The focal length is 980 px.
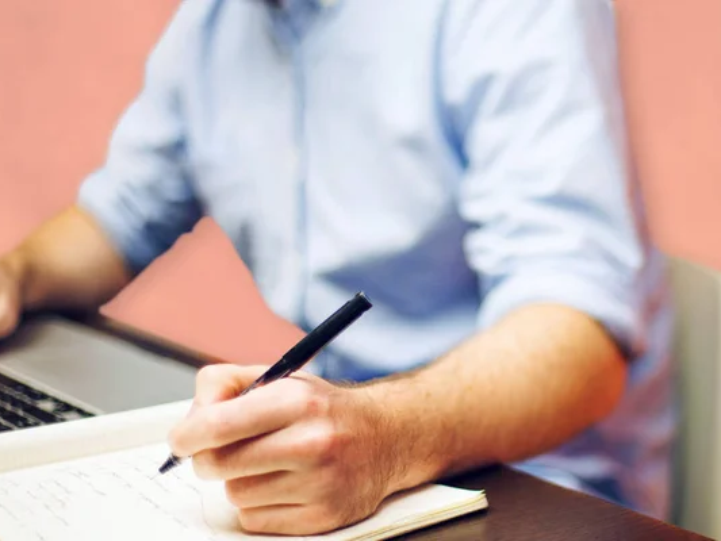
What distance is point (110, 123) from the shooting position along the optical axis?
1385 mm

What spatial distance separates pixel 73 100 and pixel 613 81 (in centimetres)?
84

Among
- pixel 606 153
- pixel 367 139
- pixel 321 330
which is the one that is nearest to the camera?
pixel 321 330

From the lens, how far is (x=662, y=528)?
55 centimetres

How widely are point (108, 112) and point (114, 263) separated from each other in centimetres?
23

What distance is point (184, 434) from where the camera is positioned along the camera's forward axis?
503mm

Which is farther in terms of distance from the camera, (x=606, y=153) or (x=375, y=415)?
(x=606, y=153)

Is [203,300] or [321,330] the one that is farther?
[203,300]

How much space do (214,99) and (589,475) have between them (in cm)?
65

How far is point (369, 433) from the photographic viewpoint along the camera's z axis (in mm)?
553

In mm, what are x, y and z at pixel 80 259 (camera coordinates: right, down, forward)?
(-358, -15, 1248)

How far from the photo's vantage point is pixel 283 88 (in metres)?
1.16

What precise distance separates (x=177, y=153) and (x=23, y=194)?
283mm

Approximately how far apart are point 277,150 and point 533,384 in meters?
0.56

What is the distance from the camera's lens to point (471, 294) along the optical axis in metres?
1.02

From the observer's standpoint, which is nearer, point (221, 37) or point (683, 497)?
point (683, 497)

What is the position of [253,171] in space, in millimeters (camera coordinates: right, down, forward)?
(-129, -120, 1178)

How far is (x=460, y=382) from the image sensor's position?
66 cm

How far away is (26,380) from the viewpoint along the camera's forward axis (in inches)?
33.6

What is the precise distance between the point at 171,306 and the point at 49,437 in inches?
31.0

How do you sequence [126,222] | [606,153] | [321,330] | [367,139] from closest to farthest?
[321,330], [606,153], [367,139], [126,222]

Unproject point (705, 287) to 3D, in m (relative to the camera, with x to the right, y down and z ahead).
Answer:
(0.30, 0.01, 0.85)

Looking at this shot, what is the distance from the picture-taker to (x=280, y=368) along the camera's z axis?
55cm
